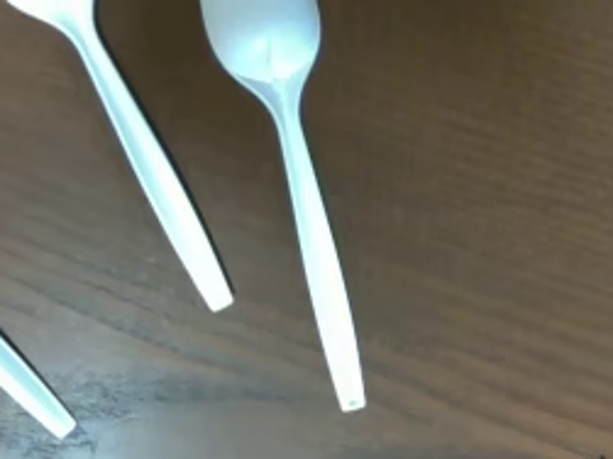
Query: For this image, determine the depth of pixel (328, 181).
Result: 26.7 centimeters
Query: Is the separation between pixel (208, 50) and the camera under 38 centimeters?
Result: yes
Query: Quick one: depth of pixel (543, 140)?
Result: 27.6 centimeters
